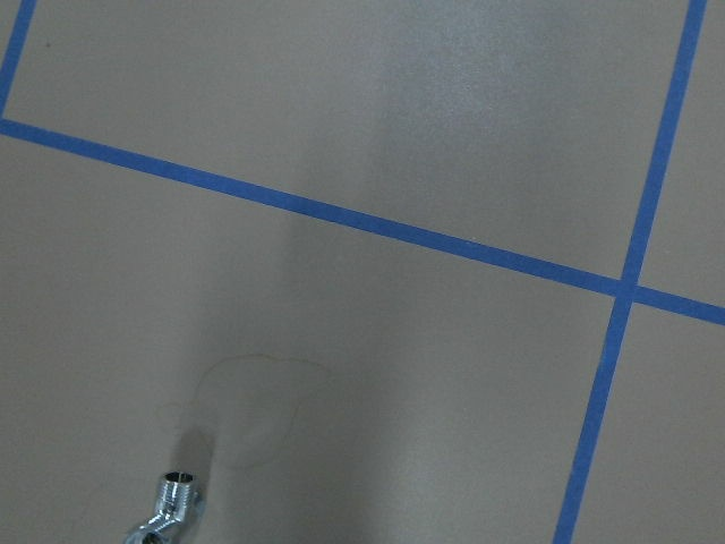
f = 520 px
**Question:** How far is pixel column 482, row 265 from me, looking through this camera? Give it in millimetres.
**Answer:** Approximately 313 mm.

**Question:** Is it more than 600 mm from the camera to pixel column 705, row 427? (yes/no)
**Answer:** No.

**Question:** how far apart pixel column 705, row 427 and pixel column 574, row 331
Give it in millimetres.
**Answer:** Approximately 94 mm.

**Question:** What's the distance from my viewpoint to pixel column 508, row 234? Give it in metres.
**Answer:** Approximately 0.313 m.

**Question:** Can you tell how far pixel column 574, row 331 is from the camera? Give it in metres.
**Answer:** Approximately 0.310 m.

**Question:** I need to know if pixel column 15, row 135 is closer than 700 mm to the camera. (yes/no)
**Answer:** Yes.

